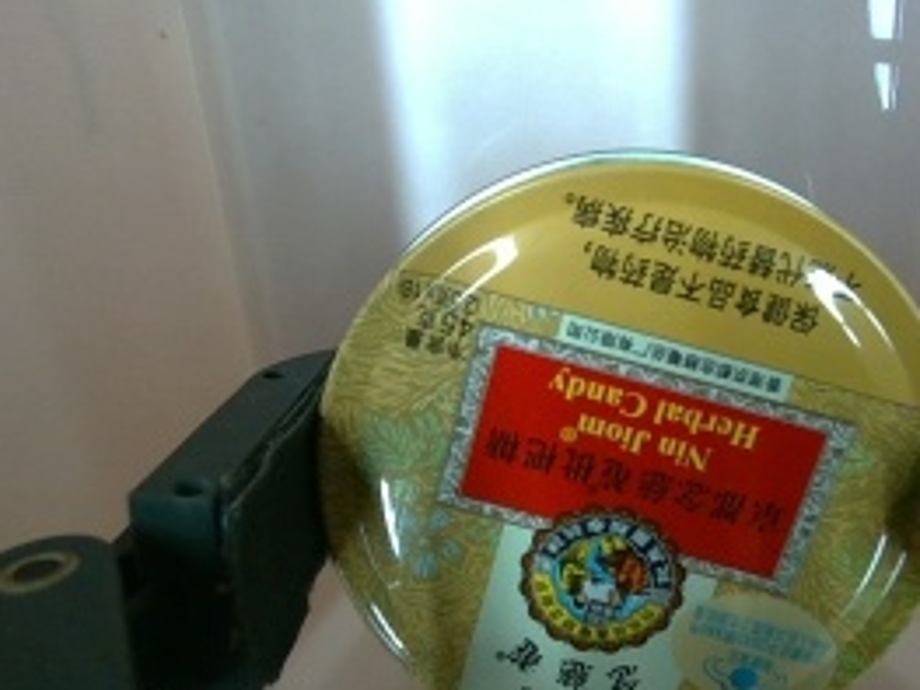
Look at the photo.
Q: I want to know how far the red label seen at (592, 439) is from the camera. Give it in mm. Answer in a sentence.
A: The estimated depth of the red label seen at (592, 439) from the camera is 70 millimeters.
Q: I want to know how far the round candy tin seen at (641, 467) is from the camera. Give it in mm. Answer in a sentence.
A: The estimated depth of the round candy tin seen at (641, 467) from the camera is 70 millimeters.
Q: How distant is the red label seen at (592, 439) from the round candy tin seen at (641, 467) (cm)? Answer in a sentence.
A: The red label seen at (592, 439) lies at a distance from the round candy tin seen at (641, 467) of about 0.5 centimeters.
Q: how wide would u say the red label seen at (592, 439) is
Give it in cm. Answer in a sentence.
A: The red label seen at (592, 439) is approximately 1.2 centimeters in width.
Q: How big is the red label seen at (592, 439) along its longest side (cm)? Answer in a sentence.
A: The actual length of the red label seen at (592, 439) is close to 3.1 centimeters.
